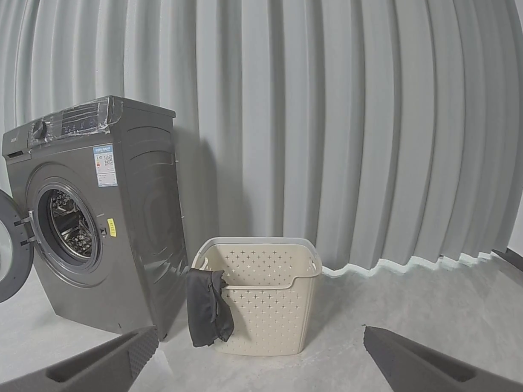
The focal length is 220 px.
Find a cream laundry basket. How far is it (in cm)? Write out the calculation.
Pixel: (271, 276)
Endpoints: (257, 237), (257, 355)
Size in the image = 355 - 237 = 118 px
Physical size ≈ 42.6 cm
Depth = focal length × physical size / size in the image = 220 × 42.6 / 118 = 79.4 cm
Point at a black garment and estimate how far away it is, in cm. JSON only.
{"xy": [209, 312], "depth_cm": 58.7}
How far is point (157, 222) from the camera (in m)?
0.751
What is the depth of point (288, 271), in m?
0.841
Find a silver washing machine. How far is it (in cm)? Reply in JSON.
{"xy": [92, 205], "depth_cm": 57.1}
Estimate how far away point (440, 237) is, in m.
1.108
